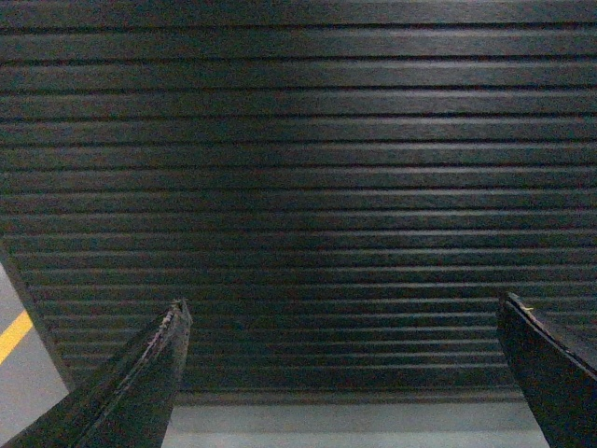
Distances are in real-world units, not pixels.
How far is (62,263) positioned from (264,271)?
0.208 meters

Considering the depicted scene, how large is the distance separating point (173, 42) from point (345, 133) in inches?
5.88

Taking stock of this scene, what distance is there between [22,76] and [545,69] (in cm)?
41.3

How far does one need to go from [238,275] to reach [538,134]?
1.006 ft

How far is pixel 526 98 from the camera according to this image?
1.002 ft

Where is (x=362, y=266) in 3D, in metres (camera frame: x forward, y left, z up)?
(0.387, -0.057, -0.034)

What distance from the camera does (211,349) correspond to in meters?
0.447

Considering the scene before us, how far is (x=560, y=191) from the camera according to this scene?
1.128 feet

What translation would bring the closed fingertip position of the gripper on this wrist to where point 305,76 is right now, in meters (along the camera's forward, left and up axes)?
(0.193, 0.010, 0.146)

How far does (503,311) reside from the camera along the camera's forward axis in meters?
0.096

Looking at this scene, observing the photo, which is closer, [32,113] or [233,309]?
[32,113]

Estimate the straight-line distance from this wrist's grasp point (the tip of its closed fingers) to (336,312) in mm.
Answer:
326

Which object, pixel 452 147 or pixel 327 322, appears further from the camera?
pixel 327 322

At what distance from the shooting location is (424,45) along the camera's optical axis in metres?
0.283

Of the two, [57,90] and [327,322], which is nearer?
[57,90]

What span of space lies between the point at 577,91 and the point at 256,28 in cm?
26.1

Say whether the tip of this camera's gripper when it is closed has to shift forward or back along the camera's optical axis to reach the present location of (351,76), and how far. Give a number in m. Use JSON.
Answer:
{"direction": "forward", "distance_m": 0.195}

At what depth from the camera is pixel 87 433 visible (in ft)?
0.200

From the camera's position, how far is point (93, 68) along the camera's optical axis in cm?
29.2

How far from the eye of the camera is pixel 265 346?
447 mm

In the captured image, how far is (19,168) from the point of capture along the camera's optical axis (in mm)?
334

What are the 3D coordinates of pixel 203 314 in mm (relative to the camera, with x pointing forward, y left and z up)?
(418, 114, -90)

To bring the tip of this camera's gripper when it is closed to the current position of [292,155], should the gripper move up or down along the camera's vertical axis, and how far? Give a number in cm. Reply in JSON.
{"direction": "up", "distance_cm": 9.0}

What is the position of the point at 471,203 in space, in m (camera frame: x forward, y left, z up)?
(0.351, -0.154, 0.027)

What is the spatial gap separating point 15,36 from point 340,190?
280mm
